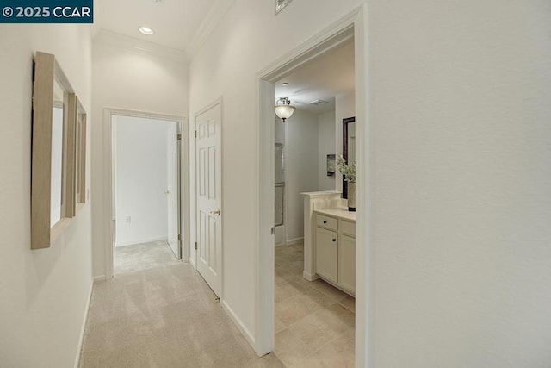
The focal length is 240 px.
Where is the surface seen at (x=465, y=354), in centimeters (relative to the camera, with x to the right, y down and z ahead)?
(57, 51, 73)

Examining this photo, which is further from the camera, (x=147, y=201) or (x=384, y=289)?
(x=147, y=201)

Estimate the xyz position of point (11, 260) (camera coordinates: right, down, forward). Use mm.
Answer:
(-810, 235, 745)

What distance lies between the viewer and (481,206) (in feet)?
2.27

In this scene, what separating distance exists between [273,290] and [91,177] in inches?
99.4

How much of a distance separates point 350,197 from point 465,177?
86.8 inches

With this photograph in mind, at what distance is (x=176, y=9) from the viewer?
7.80 feet

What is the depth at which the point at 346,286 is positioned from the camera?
8.36 feet

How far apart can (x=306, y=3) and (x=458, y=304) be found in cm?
149

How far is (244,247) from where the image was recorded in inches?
77.3

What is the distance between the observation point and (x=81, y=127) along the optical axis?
1943mm

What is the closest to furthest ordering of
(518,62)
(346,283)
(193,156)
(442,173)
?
(518,62) → (442,173) → (346,283) → (193,156)

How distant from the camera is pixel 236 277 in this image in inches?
82.4

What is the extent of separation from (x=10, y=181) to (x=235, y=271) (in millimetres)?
1623

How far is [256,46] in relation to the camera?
178cm

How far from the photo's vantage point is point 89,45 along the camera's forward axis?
250 centimetres

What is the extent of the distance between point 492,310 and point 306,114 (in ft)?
14.5

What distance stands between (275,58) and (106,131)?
243 cm

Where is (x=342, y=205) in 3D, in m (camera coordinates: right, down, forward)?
(0.91, 0.29, 3.29)

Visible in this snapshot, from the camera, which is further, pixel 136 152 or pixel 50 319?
pixel 136 152

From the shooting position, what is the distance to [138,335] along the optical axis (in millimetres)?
1948

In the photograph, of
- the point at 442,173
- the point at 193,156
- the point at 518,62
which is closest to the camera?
the point at 518,62

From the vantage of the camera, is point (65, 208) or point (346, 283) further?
point (346, 283)
